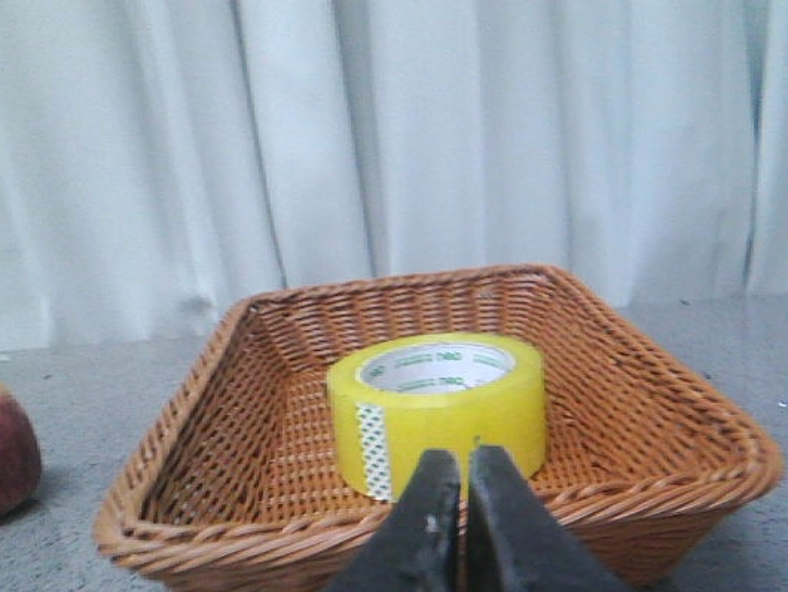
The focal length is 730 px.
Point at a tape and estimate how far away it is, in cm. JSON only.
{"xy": [454, 393], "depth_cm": 33.5}
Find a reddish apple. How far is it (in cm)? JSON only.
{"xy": [12, 467], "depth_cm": 37.4}
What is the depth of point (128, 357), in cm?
62.9
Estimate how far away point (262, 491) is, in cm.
37.1
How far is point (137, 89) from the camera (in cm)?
61.0
